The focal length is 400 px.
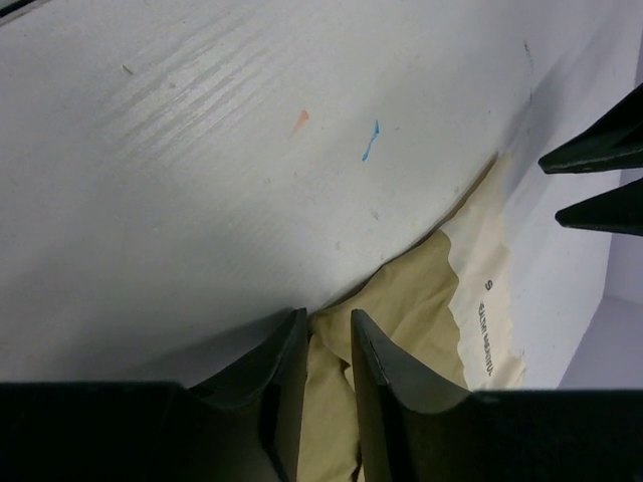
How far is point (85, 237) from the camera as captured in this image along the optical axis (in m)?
0.09

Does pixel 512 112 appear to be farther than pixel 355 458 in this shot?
Yes

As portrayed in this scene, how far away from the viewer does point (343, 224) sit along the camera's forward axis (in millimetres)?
155

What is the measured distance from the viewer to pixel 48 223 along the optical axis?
0.09 m

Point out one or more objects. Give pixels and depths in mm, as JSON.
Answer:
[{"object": "olive underwear", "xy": [417, 291], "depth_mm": 205}]

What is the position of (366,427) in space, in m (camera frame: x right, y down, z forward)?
(0.010, 0.050, 0.110)

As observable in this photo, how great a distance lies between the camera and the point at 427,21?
15.7cm

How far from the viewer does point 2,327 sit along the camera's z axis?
8.5 centimetres

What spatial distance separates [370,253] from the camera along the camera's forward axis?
0.568 feet

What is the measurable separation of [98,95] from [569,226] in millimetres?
252

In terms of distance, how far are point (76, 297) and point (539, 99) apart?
0.28 m

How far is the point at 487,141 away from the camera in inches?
8.77

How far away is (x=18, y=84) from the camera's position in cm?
7.6

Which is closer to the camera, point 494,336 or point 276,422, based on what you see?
point 276,422

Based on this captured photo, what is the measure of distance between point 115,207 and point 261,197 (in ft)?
0.14

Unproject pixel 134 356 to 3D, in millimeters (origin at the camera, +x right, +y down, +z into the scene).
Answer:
(-54, 30, 109)

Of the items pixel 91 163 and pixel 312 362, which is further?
pixel 312 362

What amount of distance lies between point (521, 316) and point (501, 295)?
7.7cm
